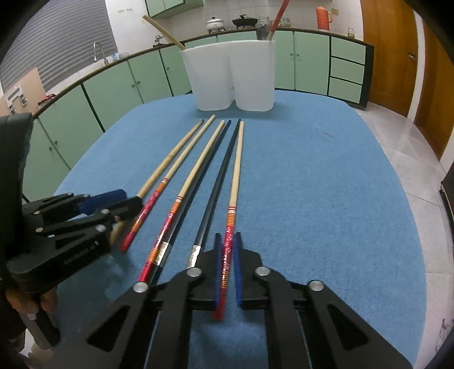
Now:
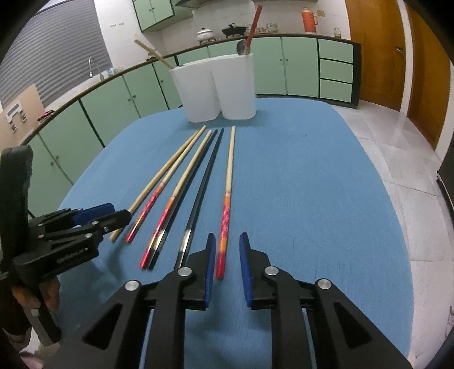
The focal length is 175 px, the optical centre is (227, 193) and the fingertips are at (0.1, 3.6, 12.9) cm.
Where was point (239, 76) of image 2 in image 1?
[260, 62]
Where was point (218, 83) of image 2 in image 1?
[235, 69]
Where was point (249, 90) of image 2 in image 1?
[269, 79]
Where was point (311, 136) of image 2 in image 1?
[332, 133]
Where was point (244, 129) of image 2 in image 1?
[260, 122]
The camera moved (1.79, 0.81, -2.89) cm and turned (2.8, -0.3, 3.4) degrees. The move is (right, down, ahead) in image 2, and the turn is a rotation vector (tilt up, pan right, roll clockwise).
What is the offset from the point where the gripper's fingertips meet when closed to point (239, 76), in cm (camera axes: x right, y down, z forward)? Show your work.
In image 1: (260, 62)
Lens distortion: too large to triangulate
Estimated depth: about 23.9 cm
Right of the camera: about 2.1 cm
Down from the camera: about -19.2 cm
From the fingertips = (right, down, depth) - fingertips = (2.1, -19.2, 23.9) - (0.1, 3.6, 12.9) = (2.0, -22.8, 11.0) cm
Between the fingers? no
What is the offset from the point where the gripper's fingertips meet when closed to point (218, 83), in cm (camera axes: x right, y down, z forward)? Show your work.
In image 1: (235, 69)
Lens distortion: too large to triangulate
Estimated depth: about 26.0 cm
Right of the camera: about -1.5 cm
Down from the camera: about -19.0 cm
From the fingertips = (right, down, depth) - fingertips = (-1.5, -19.0, 26.0) - (0.1, 3.6, 12.9) = (-1.6, -22.6, 13.1) cm
Between the fingers? no
